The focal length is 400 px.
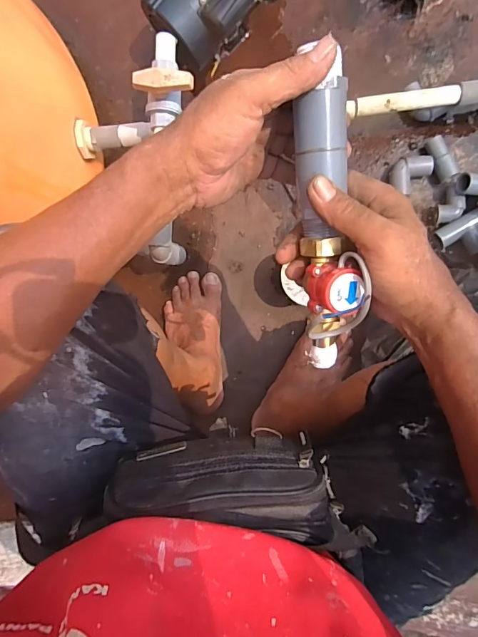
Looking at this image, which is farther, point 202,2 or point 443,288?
point 202,2

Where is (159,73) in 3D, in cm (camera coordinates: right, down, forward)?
(-9.9, -30.6, 50.1)

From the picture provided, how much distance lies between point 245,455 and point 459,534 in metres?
0.205

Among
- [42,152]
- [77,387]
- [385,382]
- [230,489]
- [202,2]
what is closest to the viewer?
[230,489]

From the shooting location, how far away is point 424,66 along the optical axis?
2.257 ft

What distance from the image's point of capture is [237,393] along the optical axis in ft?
2.502

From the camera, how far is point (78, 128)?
61.7 centimetres

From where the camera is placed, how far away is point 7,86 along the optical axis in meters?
0.453

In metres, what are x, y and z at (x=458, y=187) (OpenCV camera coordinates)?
(0.363, -0.218, 0.664)

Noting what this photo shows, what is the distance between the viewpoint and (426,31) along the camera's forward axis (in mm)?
683

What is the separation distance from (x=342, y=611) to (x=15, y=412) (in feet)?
0.951

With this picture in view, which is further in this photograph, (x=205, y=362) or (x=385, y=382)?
(x=205, y=362)

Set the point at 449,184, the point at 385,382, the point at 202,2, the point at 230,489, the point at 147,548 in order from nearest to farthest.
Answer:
the point at 147,548, the point at 230,489, the point at 385,382, the point at 202,2, the point at 449,184

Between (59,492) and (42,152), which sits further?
(42,152)

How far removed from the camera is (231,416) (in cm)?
76.1

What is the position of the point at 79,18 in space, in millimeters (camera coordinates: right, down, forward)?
(-294, -554, 741)

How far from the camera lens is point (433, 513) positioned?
0.363 meters

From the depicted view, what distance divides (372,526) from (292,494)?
0.126m

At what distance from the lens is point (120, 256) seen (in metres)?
0.297

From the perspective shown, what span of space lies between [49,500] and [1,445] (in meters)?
0.072

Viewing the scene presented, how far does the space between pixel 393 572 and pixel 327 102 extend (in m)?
0.420

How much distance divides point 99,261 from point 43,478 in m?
0.221

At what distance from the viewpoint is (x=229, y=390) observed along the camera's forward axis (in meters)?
0.764
